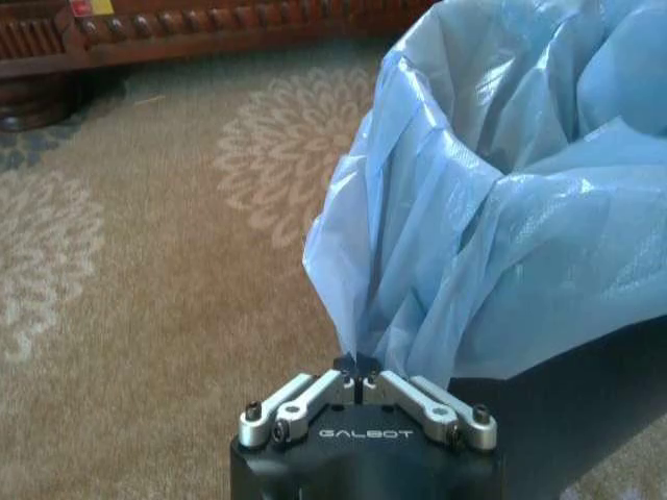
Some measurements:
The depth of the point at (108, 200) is 0.520 meters.
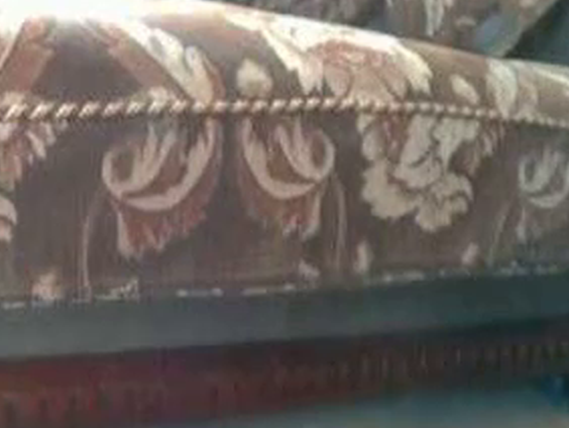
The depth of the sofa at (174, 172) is 0.694 meters.
